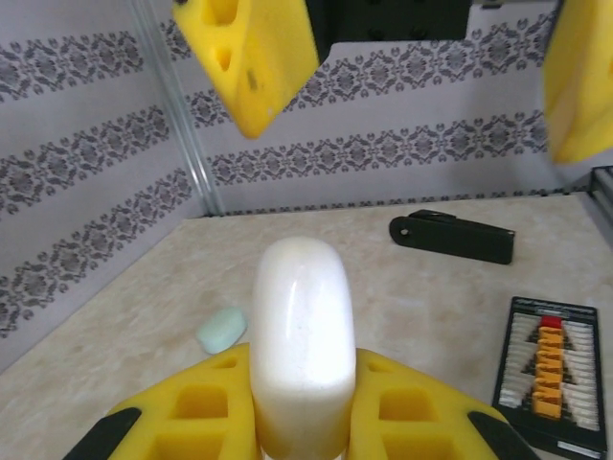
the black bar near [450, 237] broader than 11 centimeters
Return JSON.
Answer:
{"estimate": false}
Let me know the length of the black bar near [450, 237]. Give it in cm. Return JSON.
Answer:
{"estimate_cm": 15.6}
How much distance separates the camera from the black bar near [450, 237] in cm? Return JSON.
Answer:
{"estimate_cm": 47.6}
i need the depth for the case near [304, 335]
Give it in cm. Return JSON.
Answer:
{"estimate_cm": 6.7}
